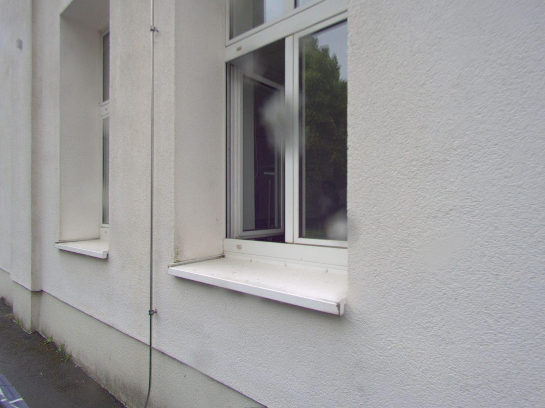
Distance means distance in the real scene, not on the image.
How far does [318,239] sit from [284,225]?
3.95ft

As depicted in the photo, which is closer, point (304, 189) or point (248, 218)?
point (304, 189)

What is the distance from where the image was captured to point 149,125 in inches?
89.2

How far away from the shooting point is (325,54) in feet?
3.85

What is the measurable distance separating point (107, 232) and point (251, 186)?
198 centimetres

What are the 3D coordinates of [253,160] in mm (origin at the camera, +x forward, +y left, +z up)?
(2455, 138, 309)

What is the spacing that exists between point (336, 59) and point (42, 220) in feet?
12.0

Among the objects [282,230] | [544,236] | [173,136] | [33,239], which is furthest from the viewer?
[544,236]

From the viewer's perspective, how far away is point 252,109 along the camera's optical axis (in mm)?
2437

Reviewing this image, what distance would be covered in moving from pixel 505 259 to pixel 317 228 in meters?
3.04

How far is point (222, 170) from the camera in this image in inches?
87.4

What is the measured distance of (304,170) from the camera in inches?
70.9

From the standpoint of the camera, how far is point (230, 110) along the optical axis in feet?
7.63

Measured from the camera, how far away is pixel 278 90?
1.76 metres

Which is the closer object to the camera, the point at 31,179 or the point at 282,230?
the point at 282,230

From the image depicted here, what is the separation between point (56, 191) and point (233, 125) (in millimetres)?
2259

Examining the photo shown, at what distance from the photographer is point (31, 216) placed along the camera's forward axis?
3.60 meters

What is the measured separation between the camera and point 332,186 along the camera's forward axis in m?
1.80

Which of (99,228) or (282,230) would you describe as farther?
(99,228)

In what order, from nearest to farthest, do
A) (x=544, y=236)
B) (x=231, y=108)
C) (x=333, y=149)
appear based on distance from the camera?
(x=333, y=149)
(x=231, y=108)
(x=544, y=236)

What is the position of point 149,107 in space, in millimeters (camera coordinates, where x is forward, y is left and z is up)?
(1895, 699, 531)

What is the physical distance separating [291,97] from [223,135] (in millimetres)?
601

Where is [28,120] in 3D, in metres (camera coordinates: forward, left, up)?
(3.69, 2.73, 0.91)
